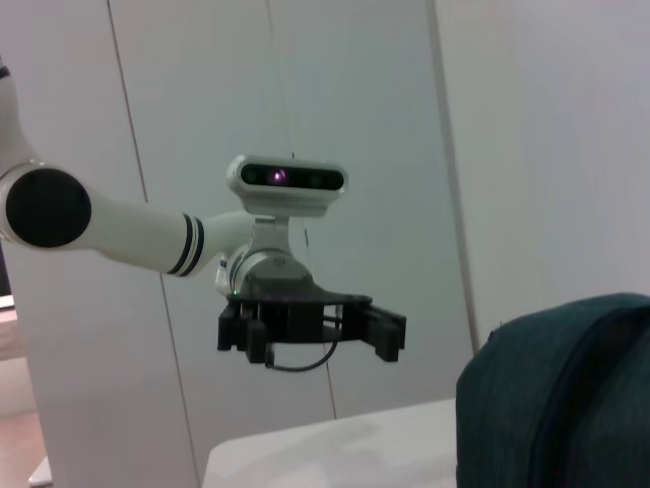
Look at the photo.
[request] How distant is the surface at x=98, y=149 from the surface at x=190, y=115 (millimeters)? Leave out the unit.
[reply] 225
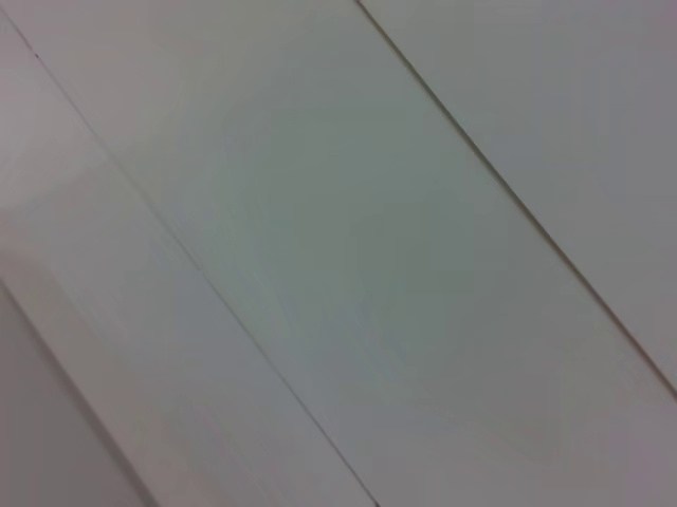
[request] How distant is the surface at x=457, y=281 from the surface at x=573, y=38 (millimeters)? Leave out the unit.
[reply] 173
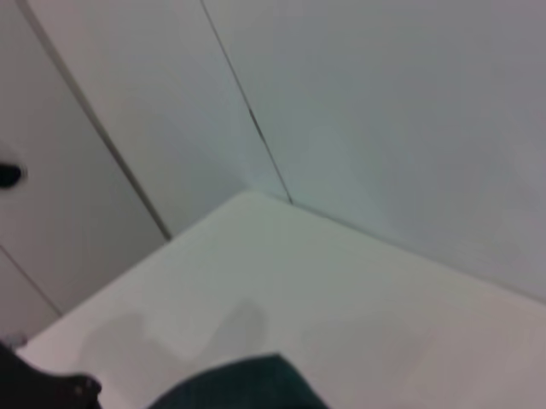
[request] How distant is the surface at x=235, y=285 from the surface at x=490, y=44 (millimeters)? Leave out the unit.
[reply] 412
